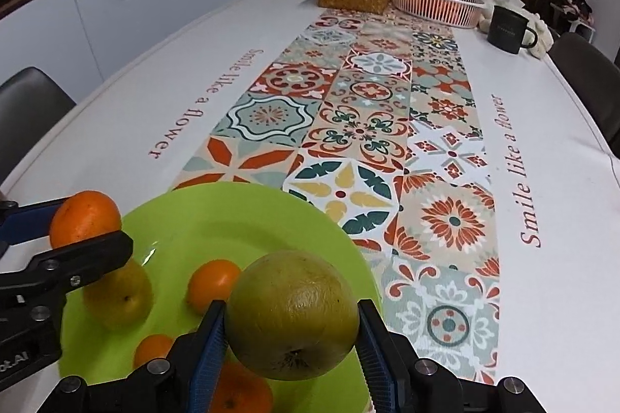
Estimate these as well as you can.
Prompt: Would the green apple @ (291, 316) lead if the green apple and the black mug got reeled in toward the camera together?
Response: yes

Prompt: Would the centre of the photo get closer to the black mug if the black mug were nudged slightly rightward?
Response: no

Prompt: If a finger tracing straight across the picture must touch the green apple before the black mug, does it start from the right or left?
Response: left

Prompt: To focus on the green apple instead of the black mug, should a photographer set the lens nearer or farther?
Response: nearer

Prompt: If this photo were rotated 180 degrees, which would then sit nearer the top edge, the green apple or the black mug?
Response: the green apple

